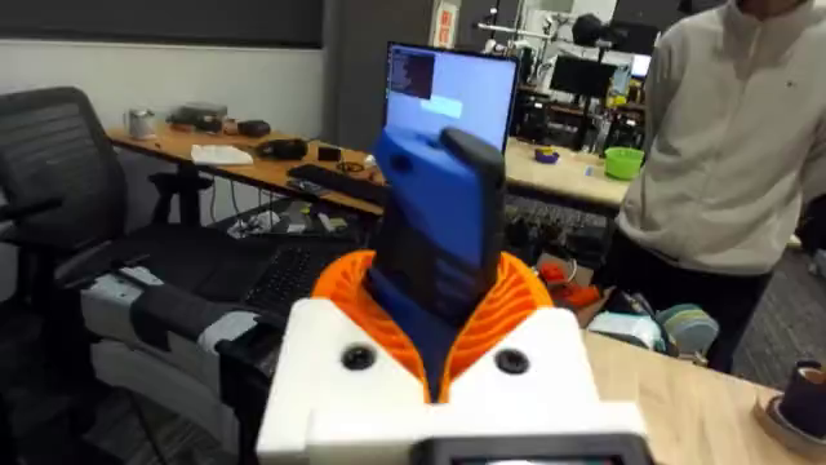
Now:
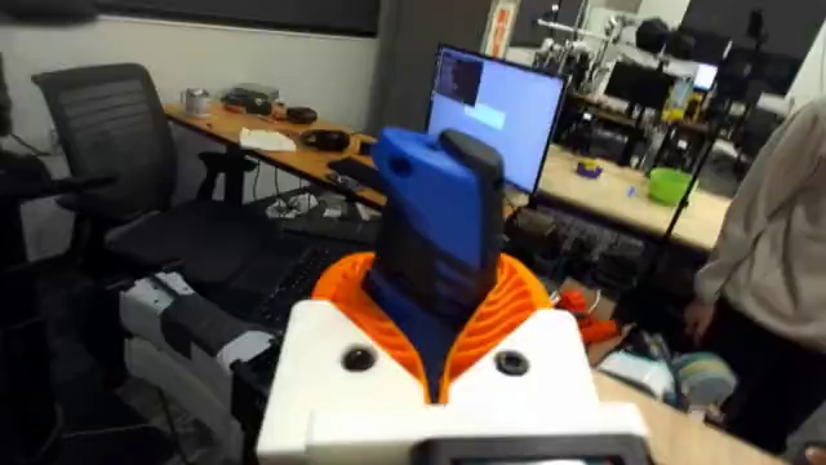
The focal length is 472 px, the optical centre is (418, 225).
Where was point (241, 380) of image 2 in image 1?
[229, 357]
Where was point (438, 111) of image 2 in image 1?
[394, 108]
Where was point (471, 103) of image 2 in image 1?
[427, 96]
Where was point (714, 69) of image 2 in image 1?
[647, 58]
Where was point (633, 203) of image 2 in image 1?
[592, 182]
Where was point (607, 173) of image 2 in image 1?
[564, 157]
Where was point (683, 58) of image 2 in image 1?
[618, 50]
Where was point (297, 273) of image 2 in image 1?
[271, 272]
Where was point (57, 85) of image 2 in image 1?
out of view
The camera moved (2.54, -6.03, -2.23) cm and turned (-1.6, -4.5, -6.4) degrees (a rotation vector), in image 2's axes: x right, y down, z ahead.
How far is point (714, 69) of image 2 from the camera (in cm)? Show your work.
Match in image 1: (647, 58)
Lens distortion: small
With the camera's turn undone = (647, 58) rotated by (1.6, 4.5, 6.4) degrees = (717, 65)
Shift in y = 65 - 69 = -4 px, too small to triangulate
Depth ≈ 605.0 cm
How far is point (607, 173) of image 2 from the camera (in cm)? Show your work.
Match in image 1: (564, 157)
Lens distortion: small
With the camera's turn undone = (564, 157) rotated by (1.6, 4.5, 6.4) degrees = (614, 161)
Shift in y = 161 - 173 = -12 px
Pixels from centre = 161 - 225 = -64 px
Depth = (focal length · move down - pixels from centre · move ahead) / shift = (472 · (-6.03) - (-64) · (-2.23)) / (-12) = (-2846.16 - 142.72) / (-12) = -2988.88 / (-12) = 249.1 cm
